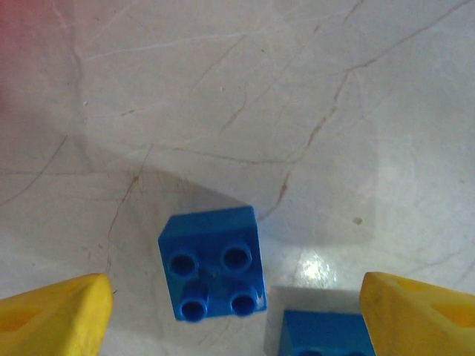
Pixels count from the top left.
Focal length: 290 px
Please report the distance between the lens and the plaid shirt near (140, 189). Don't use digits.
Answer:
Plaid shirt not visible
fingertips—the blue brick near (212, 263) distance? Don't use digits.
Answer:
One centimetre
